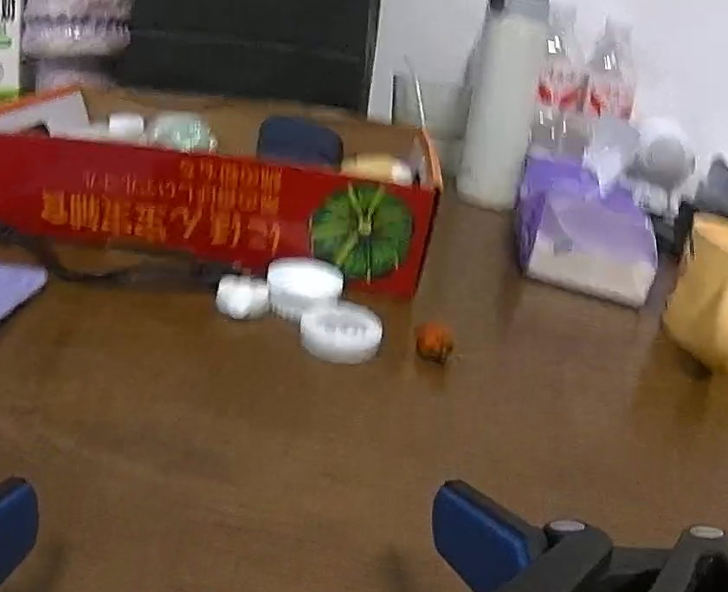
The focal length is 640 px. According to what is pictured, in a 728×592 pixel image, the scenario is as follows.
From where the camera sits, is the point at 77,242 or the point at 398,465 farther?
the point at 77,242

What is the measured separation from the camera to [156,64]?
629 mm

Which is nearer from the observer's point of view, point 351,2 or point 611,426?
point 611,426

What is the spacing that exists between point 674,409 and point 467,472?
15.6 centimetres

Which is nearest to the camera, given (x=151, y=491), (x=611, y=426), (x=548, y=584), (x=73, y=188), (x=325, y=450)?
(x=548, y=584)

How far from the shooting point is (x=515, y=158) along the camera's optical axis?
0.62m

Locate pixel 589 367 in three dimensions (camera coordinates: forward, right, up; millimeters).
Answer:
(349, 129, -38)

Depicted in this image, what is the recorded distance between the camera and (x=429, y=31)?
27.42 inches

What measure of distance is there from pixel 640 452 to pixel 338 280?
18.0 cm

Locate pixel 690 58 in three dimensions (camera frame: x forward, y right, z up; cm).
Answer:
(66.7, 40.3, 28.2)

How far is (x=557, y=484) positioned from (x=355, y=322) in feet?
0.42

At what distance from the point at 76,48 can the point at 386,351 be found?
0.52 m

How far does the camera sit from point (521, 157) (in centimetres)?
62.0

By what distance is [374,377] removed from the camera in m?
0.30

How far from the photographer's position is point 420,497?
226 millimetres

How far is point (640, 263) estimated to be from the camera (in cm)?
43.9

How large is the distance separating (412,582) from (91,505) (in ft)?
0.35

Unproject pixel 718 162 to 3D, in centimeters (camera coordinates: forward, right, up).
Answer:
(68.3, 43.4, 16.2)

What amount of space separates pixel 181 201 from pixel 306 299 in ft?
0.32

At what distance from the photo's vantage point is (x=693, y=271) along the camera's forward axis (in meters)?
0.39

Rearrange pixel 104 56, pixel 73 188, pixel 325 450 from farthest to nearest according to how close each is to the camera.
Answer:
pixel 104 56, pixel 73 188, pixel 325 450

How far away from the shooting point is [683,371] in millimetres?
369

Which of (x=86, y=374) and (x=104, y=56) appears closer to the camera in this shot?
(x=86, y=374)
